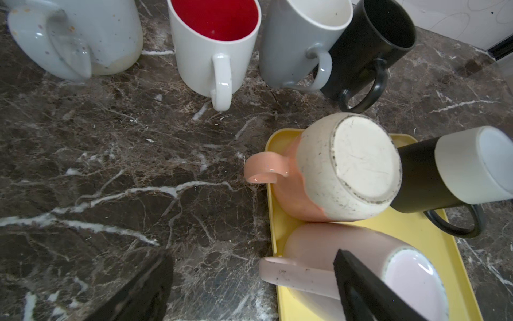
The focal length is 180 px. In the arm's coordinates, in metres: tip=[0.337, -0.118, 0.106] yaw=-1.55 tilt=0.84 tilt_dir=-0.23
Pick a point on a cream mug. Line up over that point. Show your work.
Cream mug: at (334, 177)
Spot straight below the gripper: (227, 248)
Gap right in the picture ~ 0.060 m
Gap up in the picture ~ 0.048 m
Picture right, in the arm's axes = (cos(yaw), sin(yaw)) = (cos(-1.55), sin(-1.55)) = (0.021, -1.000)
Picture up, in the arm's axes = (-sin(yaw), cos(yaw)) = (1.000, 0.021)
Move = gap right * picture right + gap up * picture up = 0.060 * (0.021, -1.000) + 0.048 * (1.000, 0.021) = (0.049, -0.059) m
Target = tip + move = (0.337, -0.118) + (0.049, -0.059) = (0.386, -0.177) m
Length of the move = sqrt(0.049**2 + (-0.059)**2) = 0.077 m
Already lined up (within 0.02 m)? 0.077 >= 0.02, so no
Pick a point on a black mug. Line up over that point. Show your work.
Black mug: at (378, 38)
Spot straight below the gripper: (227, 248)
Gap right in the picture ~ 0.141 m
Gap up in the picture ~ 0.197 m
Picture right, in the arm's axes = (cos(yaw), sin(yaw)) = (cos(-1.55), sin(-1.55)) = (0.021, -1.000)
Picture up, in the arm's axes = (-sin(yaw), cos(yaw)) = (1.000, 0.021)
Move = gap right * picture right + gap up * picture up = 0.141 * (0.021, -1.000) + 0.197 * (1.000, 0.021) = (0.200, -0.137) m
Target = tip + move = (0.337, -0.118) + (0.200, -0.137) = (0.537, -0.255) m
Length of the move = sqrt(0.200**2 + (-0.137)**2) = 0.242 m
Already lined up (within 0.02 m)? 0.242 >= 0.02, so no
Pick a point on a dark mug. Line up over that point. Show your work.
Dark mug: at (458, 166)
Spot straight below the gripper: (227, 248)
Gap right in the picture ~ 0.214 m
Gap up in the picture ~ 0.070 m
Picture right, in the arm's axes = (cos(yaw), sin(yaw)) = (cos(-1.55), sin(-1.55)) = (0.021, -1.000)
Picture up, in the arm's axes = (-sin(yaw), cos(yaw)) = (1.000, 0.021)
Move = gap right * picture right + gap up * picture up = 0.214 * (0.021, -1.000) + 0.070 * (1.000, 0.021) = (0.074, -0.213) m
Target = tip + move = (0.337, -0.118) + (0.074, -0.213) = (0.411, -0.331) m
Length of the move = sqrt(0.074**2 + (-0.213)**2) = 0.225 m
Already lined up (within 0.02 m)? 0.225 >= 0.02, so no
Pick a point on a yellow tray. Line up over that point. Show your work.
Yellow tray: at (410, 228)
Spot straight below the gripper: (227, 248)
Gap right in the picture ~ 0.254 m
Gap up in the picture ~ 0.016 m
Picture right, in the arm's axes = (cos(yaw), sin(yaw)) = (cos(-1.55), sin(-1.55)) = (0.021, -1.000)
Picture up, in the arm's axes = (-sin(yaw), cos(yaw)) = (1.000, 0.021)
Move = gap right * picture right + gap up * picture up = 0.254 * (0.021, -1.000) + 0.016 * (1.000, 0.021) = (0.021, -0.254) m
Target = tip + move = (0.337, -0.118) + (0.021, -0.254) = (0.358, -0.372) m
Length of the move = sqrt(0.021**2 + (-0.254)**2) = 0.255 m
Already lined up (within 0.02 m)? 0.255 >= 0.02, so no
